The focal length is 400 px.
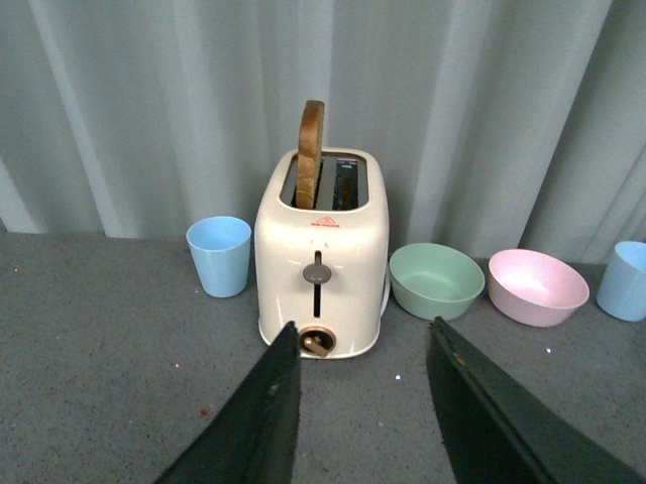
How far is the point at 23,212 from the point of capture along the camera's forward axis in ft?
1.997

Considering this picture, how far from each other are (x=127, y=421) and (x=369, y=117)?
45.1 centimetres

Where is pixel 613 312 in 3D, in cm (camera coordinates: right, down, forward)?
(37.5, 8.3, 51.6)

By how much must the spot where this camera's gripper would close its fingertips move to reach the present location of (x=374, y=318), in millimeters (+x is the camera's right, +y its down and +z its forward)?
(45, 51, 313)

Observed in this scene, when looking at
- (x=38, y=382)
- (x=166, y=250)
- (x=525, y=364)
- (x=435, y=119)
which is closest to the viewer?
(x=38, y=382)

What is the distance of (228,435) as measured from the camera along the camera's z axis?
0.062 metres

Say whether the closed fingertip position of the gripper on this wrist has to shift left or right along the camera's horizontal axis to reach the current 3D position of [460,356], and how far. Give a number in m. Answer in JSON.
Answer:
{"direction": "right", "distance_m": 0.019}

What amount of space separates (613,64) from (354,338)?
0.435 m

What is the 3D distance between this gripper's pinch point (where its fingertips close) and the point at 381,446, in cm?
30.5

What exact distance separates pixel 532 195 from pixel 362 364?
1.086 feet

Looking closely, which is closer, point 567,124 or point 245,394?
point 245,394

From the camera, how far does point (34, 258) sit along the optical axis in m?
0.579

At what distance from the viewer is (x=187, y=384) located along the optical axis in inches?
16.06

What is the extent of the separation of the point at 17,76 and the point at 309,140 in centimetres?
42.5

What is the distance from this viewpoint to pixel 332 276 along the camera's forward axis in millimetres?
359

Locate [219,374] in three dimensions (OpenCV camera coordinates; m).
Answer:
(-0.108, 0.132, 0.419)

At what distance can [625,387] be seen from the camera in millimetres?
425

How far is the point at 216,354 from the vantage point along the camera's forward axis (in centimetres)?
44.3

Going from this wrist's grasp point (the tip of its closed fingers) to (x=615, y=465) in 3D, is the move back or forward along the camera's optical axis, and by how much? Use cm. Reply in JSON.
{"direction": "back", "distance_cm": 4.3}

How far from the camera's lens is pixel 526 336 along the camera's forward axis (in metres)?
0.483

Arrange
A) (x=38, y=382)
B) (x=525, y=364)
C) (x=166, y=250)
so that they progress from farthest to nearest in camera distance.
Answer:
(x=166, y=250) → (x=525, y=364) → (x=38, y=382)

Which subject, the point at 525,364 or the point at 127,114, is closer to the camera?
the point at 525,364

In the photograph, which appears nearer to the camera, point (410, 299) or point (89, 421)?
point (89, 421)

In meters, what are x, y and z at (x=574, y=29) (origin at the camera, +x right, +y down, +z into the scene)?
(0.265, -0.230, 0.420)

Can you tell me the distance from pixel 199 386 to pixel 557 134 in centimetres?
51.0

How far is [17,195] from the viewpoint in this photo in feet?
1.937

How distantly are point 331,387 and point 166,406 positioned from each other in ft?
0.532
